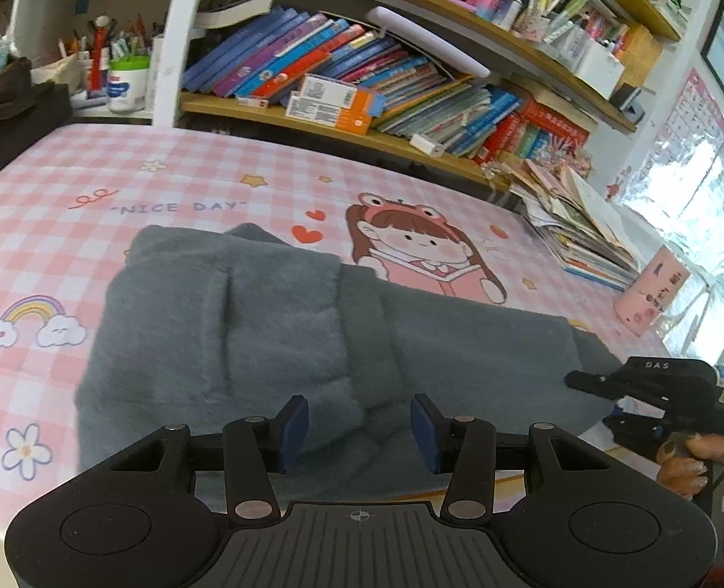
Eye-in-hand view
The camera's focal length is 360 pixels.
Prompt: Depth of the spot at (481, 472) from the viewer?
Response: 0.069 meters

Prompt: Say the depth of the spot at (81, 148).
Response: 0.376 meters

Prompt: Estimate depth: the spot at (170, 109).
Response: 0.471 meters

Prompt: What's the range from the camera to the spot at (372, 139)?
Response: 0.598 meters

